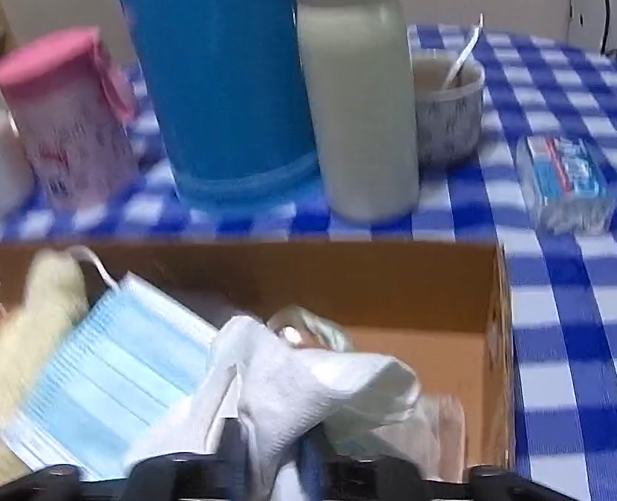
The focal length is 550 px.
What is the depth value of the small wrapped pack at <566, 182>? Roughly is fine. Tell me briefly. About 335 mm.
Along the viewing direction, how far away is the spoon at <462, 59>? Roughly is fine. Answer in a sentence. I'd estimate 408 mm.
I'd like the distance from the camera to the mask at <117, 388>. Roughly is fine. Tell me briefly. About 201 mm from the camera.
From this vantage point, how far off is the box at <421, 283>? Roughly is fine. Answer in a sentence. It's roughly 266 mm from the lens.
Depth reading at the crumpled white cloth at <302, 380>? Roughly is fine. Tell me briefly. Looks like 120 mm.
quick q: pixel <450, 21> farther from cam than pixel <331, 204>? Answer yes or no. yes
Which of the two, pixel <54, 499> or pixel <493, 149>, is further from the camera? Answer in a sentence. Pixel <493, 149> is further away.
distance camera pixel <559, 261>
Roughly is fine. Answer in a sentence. Its depth is about 321 mm.
